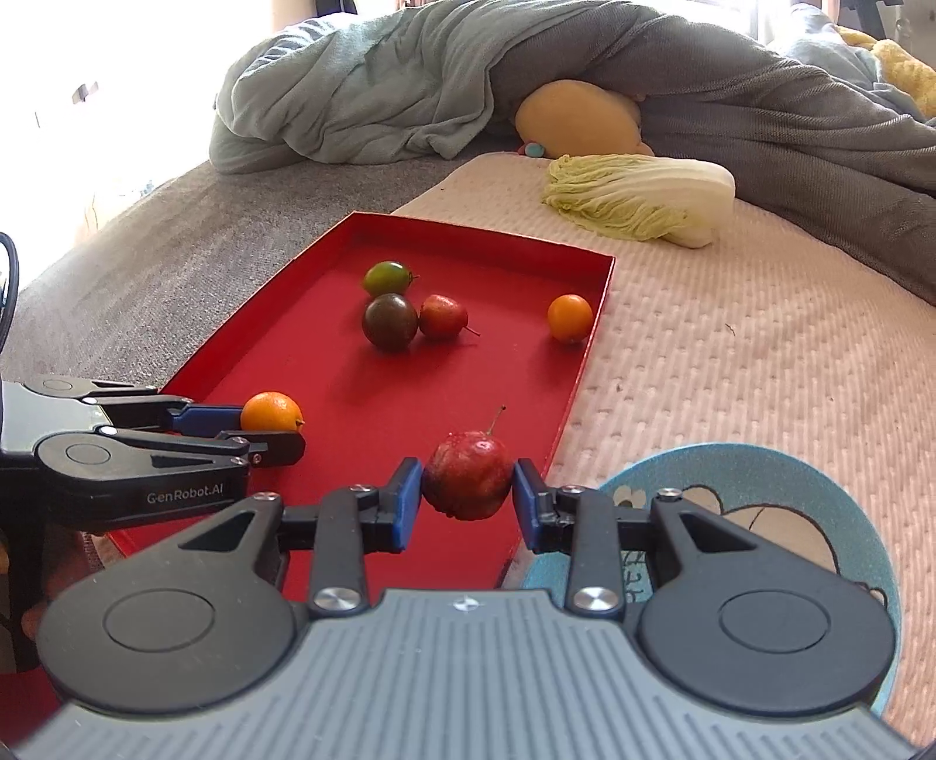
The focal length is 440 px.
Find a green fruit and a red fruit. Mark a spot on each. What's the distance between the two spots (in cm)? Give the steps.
Green fruit: pixel (391, 320), depth ~ 28.1 cm
Red fruit: pixel (443, 317), depth ~ 28.8 cm
Offset in the image plane ~ 3.4 cm
Depth offset = 28.8 - 28.1 = 0.7 cm
Straight-line distance = sqrt(offset in the image plane**2 + depth offset**2) = sqrt(3.4**2 + 0.7**2) = 3.5 cm
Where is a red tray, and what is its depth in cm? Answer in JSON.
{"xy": [372, 407], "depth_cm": 26.7}
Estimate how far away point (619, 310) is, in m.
0.314
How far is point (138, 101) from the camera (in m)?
1.138
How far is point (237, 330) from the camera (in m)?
0.294
